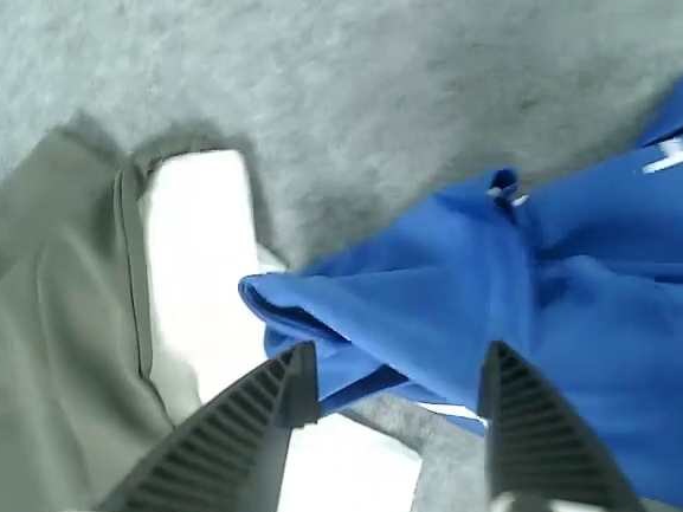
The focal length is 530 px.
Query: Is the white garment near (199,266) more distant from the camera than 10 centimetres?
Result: yes
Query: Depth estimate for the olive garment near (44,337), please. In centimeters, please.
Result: Depth: 23 centimetres.
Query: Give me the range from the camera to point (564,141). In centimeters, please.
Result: It's 23 centimetres away.
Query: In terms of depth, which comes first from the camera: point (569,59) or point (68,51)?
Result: Point (569,59), I think.
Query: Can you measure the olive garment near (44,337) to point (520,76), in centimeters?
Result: Just about 23 centimetres.
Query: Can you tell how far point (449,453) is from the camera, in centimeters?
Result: I'd say 25 centimetres.
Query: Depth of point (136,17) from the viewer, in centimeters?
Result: It's about 26 centimetres away.
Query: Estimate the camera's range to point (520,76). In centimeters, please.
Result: It's roughly 23 centimetres from the lens.
